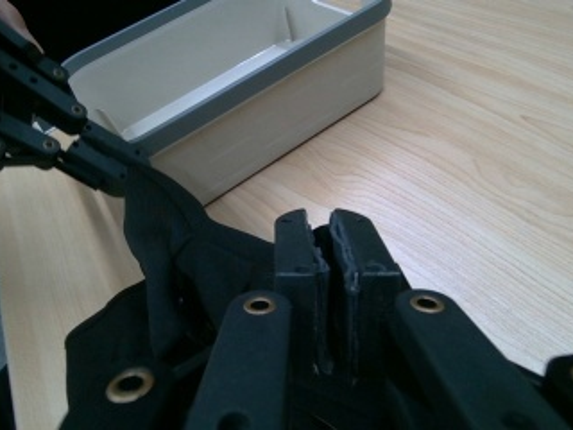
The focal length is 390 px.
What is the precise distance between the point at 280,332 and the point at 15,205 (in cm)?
42.6

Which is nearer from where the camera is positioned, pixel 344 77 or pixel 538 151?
pixel 538 151

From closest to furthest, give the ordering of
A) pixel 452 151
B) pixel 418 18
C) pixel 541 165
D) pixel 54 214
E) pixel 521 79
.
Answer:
pixel 541 165 → pixel 452 151 → pixel 521 79 → pixel 54 214 → pixel 418 18

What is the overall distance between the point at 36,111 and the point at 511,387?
9.59 inches

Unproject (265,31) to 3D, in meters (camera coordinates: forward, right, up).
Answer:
(0.456, -0.024, 0.216)

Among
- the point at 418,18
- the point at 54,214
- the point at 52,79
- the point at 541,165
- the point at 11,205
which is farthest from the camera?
the point at 418,18

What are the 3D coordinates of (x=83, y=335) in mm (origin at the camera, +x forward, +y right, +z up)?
(254, -133, -79)

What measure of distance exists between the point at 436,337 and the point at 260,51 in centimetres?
46.1

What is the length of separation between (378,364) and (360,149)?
0.267m

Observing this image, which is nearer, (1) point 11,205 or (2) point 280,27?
(1) point 11,205

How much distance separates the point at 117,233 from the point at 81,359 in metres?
0.113

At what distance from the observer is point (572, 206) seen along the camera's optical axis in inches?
9.86

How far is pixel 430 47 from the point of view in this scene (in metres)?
0.399

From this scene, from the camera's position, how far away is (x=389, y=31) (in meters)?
0.436

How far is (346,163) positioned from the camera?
1.051 feet

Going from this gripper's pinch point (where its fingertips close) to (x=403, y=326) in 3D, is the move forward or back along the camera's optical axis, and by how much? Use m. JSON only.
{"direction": "back", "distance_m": 0.046}

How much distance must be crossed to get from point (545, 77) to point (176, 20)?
1.155 ft

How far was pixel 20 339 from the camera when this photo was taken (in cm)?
28.3

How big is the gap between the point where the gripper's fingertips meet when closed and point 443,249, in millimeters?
168

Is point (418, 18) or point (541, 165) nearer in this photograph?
point (541, 165)

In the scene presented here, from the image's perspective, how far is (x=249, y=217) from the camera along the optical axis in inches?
12.07

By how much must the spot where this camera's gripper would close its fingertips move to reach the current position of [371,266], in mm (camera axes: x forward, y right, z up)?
(-36, 8, -4)

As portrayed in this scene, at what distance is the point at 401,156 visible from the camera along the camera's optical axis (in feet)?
1.023

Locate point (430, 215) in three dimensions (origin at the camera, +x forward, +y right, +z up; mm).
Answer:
(270, 100, -1)

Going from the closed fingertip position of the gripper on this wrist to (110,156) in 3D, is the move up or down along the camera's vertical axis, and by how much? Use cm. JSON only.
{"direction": "up", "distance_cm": 3.8}

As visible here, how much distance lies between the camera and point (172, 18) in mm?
396

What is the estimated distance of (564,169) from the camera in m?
0.270
